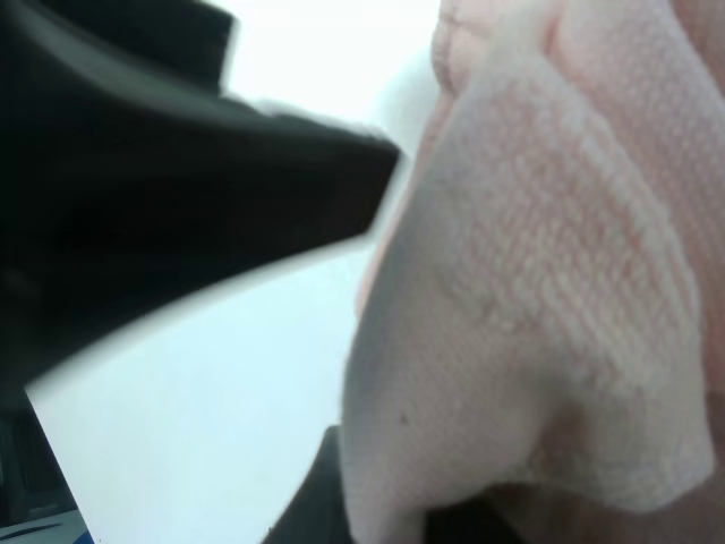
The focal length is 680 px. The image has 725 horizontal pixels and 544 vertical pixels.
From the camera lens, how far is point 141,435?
326 millimetres

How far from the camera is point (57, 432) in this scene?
1.371ft

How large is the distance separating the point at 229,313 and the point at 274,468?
0.060 metres

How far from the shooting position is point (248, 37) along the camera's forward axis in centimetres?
24.1

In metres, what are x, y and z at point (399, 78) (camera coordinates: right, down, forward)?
(0.011, -0.054, 0.186)

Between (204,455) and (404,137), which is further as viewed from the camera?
(204,455)

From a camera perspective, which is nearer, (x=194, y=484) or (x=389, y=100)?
(x=389, y=100)

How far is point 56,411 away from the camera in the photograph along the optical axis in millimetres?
417

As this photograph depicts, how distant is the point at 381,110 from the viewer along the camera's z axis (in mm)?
191

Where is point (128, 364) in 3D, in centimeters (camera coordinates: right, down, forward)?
(-11.2, 4.2, 33.2)

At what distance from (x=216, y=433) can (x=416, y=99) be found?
0.517 feet

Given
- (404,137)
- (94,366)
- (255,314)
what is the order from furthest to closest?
(94,366), (255,314), (404,137)

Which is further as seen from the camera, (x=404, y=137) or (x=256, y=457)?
(x=256, y=457)

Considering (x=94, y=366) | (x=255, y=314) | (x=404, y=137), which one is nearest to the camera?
(x=404, y=137)

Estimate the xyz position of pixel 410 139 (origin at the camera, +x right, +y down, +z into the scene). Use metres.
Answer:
(0.014, -0.037, 0.184)

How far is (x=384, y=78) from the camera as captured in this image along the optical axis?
0.622 ft

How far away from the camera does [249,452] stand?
0.253m

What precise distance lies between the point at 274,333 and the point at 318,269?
0.033 m

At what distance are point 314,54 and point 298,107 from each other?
0.056ft

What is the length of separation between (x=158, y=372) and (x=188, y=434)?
35mm

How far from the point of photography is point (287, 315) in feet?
0.757

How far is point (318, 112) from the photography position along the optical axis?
21.4 centimetres

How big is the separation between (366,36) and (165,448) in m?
0.202
